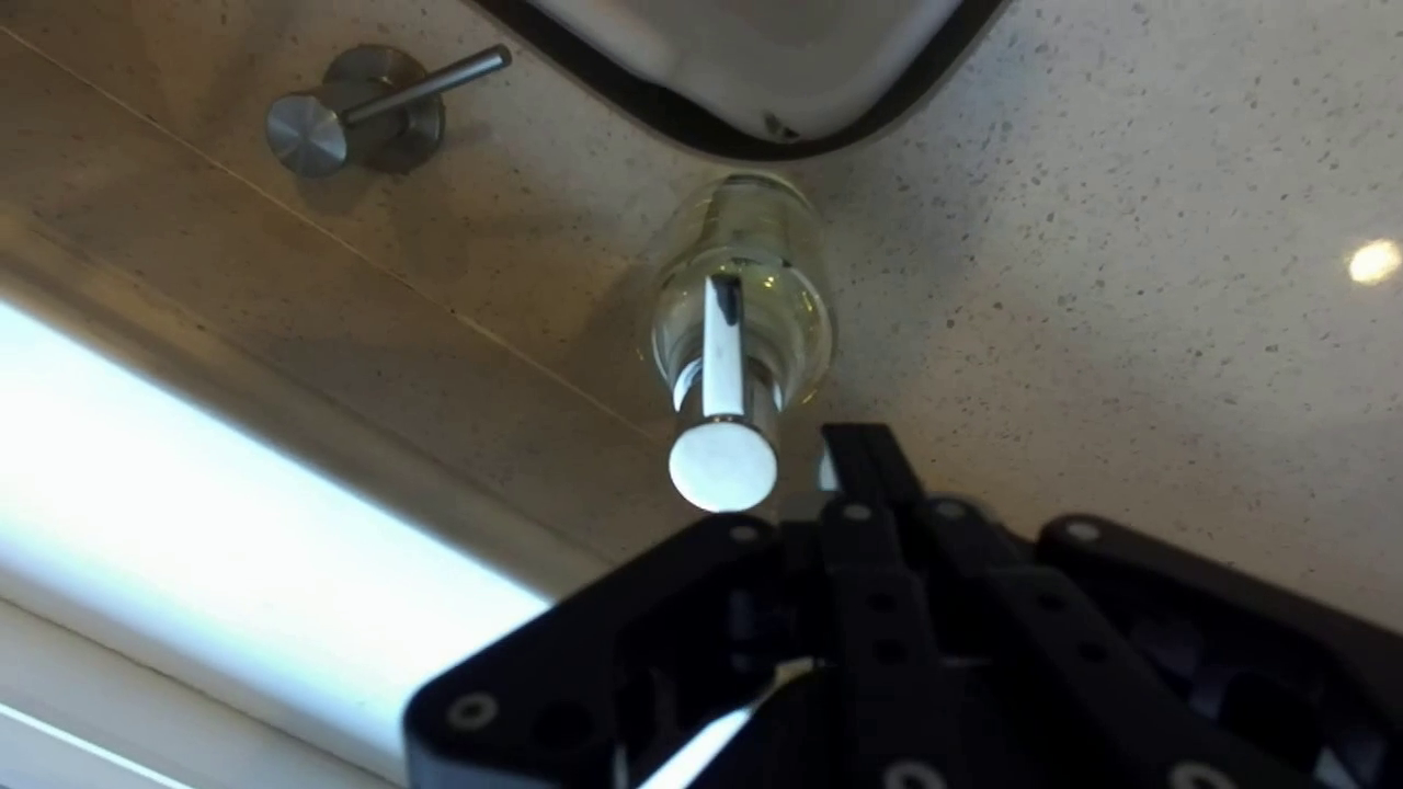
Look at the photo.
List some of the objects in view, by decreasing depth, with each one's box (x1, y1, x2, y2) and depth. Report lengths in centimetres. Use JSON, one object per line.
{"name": "sink", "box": [477, 0, 1003, 161], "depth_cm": 36.6}
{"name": "metal faucet handle", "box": [265, 45, 511, 178], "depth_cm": 29.2}
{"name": "clear glass soap dispenser", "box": [648, 173, 835, 512], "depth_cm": 22.6}
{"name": "metal faucet handle", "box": [669, 274, 778, 512], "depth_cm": 19.9}

